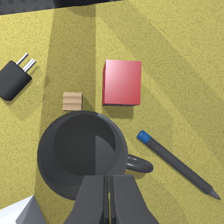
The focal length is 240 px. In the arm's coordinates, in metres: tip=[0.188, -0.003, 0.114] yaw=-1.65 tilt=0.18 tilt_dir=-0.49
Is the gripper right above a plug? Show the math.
Plug: pixel (12, 79)
Where the gripper would land: (96, 145)
Gap right in the image ≈ -0.098 m
Gap up in the image ≈ 0.085 m
Image right, in the arm's axes = (cos(yaw), sin(yaw)) = (cos(-1.65), sin(-1.65)) = (-0.079, -0.997)
Image up, in the arm's axes = (-sin(yaw), cos(yaw)) = (0.997, -0.079)
Move = gap right · image right + gap up · image up = -0.098 · (-0.079, -0.997) + 0.085 · (0.997, -0.079) = (0.092, 0.091) m
Target = tip + move = (0.188, -0.003) + (0.092, 0.091) = (0.280, 0.088) m
Length of the move = √(0.092² + 0.091²) = 0.129 m
Lined up (within 0.02 m)? 0.129 ≥ 0.02, so no
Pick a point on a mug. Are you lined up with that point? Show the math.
Mug: pixel (83, 152)
Where the gripper would land: (96, 145)
Gap right in the image ≈ -0.017 m
Gap up in the image ≈ -0.007 m
Image right, in the arm's axes = (cos(yaw), sin(yaw)) = (cos(-1.65), sin(-1.65)) = (-0.079, -0.997)
Image up, in the arm's axes = (-sin(yaw), cos(yaw)) = (0.997, -0.079)
Move = gap right · image right + gap up · image up = -0.017 · (-0.079, -0.997) + (-0.007) · (0.997, -0.079) = (-0.006, 0.018) m
Target = tip + move = (0.188, -0.003) + (-0.006, 0.018) = (0.182, 0.015) m
Length of the move = √((-0.006)² + 0.018²) = 0.019 m
Lined up (within 0.02 m)? 0.019 < 0.02, so yes
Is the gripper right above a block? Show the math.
Block: pixel (72, 101)
Where the gripper would land: (96, 145)
Gap right in the image ≈ -0.029 m
Gap up in the image ≈ 0.057 m
Image right, in the arm's axes = (cos(yaw), sin(yaw)) = (cos(-1.65), sin(-1.65)) = (-0.079, -0.997)
Image up, in the arm's axes = (-sin(yaw), cos(yaw)) = (0.997, -0.079)
Move = gap right · image right + gap up · image up = -0.029 · (-0.079, -0.997) + 0.057 · (0.997, -0.079) = (0.059, 0.024) m
Target = tip + move = (0.188, -0.003) + (0.059, 0.024) = (0.247, 0.021) m
Length of the move = √(0.059² + 0.024²) = 0.064 m
Lined up (within 0.02 m)? 0.064 ≥ 0.02, so no
